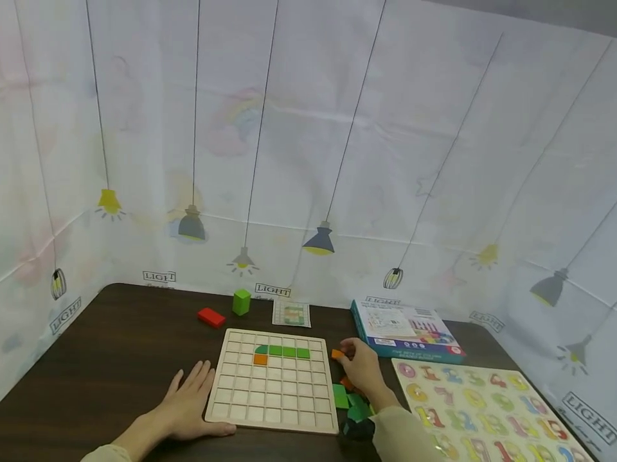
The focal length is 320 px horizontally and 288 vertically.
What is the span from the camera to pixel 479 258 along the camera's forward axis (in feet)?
2.531

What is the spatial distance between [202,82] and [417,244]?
23.09 inches

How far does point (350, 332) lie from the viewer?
2.506ft

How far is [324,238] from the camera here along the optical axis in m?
0.728

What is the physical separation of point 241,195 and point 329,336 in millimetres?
412

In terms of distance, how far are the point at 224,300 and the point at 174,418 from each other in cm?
40.4

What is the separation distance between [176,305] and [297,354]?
0.335 metres

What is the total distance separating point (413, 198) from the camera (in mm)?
693

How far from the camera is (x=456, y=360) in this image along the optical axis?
72.5cm

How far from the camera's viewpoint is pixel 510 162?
26.14 inches

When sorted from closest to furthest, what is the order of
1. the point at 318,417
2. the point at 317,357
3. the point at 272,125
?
the point at 318,417 < the point at 272,125 < the point at 317,357

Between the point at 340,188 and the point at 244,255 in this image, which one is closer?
the point at 340,188

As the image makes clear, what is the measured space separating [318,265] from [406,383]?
1.069 feet

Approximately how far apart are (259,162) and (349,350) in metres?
0.475

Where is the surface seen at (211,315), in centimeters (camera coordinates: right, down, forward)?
(-22.8, 21.9, 72.5)

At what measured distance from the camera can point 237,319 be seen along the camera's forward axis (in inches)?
29.59

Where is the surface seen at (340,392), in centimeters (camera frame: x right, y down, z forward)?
(5.9, 33.8, 60.1)

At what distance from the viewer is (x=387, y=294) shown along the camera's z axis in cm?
83.6

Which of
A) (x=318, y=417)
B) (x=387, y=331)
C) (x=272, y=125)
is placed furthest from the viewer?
(x=387, y=331)

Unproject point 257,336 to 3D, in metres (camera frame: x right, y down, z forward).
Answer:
(-0.114, 0.265, 0.703)

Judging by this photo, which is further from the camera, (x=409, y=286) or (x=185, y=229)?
(x=409, y=286)

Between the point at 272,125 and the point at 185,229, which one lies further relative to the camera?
the point at 185,229

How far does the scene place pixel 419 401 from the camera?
2.021 feet
